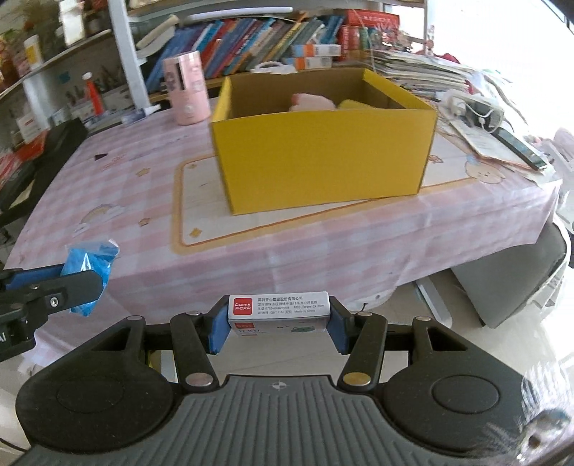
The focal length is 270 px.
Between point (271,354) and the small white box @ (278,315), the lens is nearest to the small white box @ (278,315).
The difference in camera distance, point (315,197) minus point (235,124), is seven centimetres.
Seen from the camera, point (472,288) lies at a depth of ninety-one centimetres.
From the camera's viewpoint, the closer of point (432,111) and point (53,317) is point (432,111).
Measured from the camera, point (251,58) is sixty-nine centimetres away.
